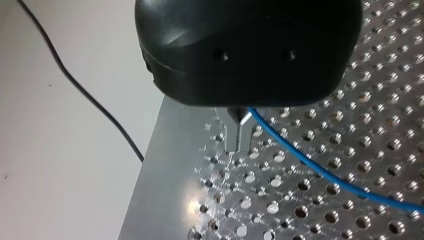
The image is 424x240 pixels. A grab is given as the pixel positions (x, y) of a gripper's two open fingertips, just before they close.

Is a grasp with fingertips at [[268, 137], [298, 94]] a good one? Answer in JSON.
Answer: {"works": false, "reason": "finger_hits_object"}

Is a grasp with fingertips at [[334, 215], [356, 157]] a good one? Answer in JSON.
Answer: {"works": true}

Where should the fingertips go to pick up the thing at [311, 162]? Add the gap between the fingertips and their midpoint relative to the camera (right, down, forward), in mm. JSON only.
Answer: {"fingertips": [[294, 195], [331, 138]], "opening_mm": 54, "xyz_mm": [73, 27, 227]}

